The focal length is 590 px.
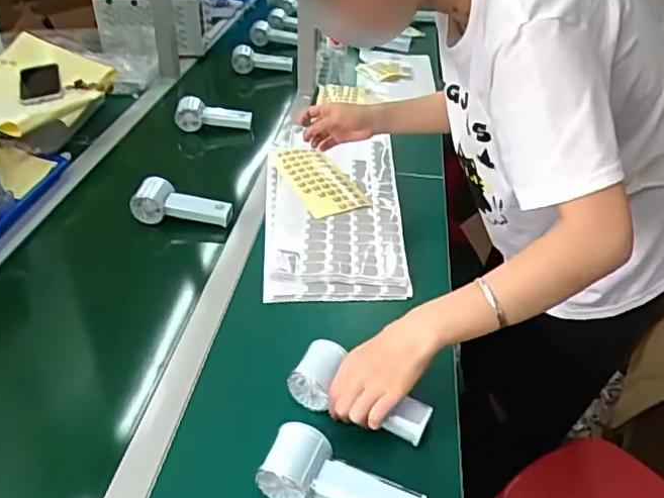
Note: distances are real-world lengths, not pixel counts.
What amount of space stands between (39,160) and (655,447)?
4.393 ft

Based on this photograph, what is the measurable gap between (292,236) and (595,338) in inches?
22.08

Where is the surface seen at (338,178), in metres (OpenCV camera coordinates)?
(0.011, -0.124, 1.042)

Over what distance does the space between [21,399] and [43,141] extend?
0.79m

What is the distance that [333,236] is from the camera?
896 millimetres

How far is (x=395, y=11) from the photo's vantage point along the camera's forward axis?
2.307 ft

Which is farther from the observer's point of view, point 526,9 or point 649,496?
point 649,496

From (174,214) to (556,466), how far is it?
73.9 cm

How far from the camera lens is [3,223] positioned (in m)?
0.93

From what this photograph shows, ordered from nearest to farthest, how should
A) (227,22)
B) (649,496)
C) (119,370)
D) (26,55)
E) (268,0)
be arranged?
(649,496), (26,55), (119,370), (227,22), (268,0)

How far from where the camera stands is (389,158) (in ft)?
3.67

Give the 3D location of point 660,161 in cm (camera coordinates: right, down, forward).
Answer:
(42.4, -11.3, 76.4)

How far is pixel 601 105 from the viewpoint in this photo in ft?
2.15

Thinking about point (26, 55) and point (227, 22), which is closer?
point (26, 55)

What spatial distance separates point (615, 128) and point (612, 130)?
2.2cm

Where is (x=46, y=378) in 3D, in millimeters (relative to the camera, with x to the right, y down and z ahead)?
(-730, 332, 1530)

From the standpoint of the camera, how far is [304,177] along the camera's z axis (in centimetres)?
103.3

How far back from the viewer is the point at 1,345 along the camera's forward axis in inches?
56.14

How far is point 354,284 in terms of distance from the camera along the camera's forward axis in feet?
2.70

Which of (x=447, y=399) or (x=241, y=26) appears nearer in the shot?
(x=447, y=399)

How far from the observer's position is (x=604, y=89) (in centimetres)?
65.0

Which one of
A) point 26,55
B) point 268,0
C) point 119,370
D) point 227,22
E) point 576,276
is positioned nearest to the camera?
point 576,276

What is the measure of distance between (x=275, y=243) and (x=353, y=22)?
0.33 m
